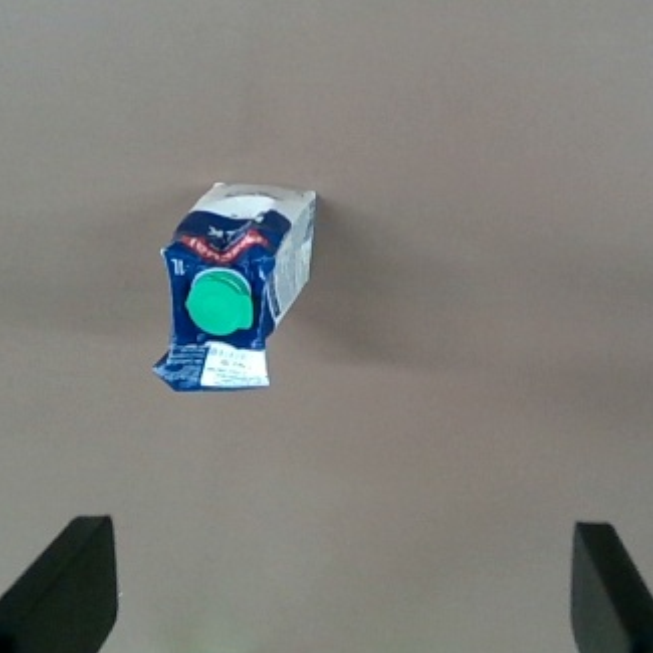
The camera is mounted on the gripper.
how to center the jaws on the green cap at 222,306? left or right, up or down, how much
1: right: 7.9 cm / up: 0.8 cm 2: left: 7.9 cm / up: 0.8 cm
2
Estimate the camera's range to the green cap at 222,306.
1: 39.5 cm 2: 13.8 cm 3: 23.3 cm
1
